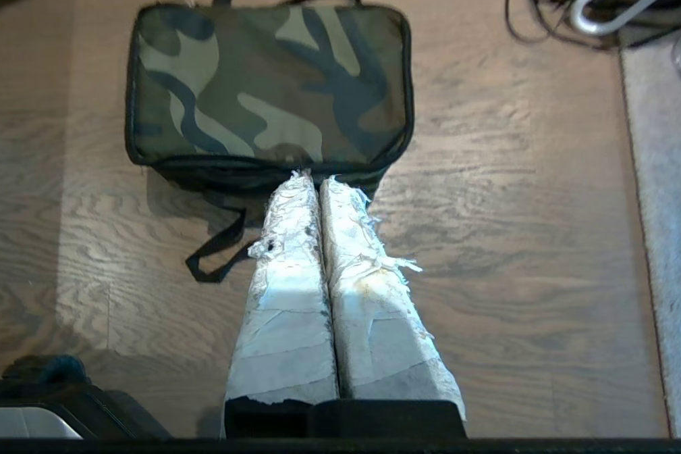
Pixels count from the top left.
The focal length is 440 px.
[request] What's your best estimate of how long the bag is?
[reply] ~31.2 cm
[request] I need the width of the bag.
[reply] ~21.2 cm
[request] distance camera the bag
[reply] ~47.7 cm
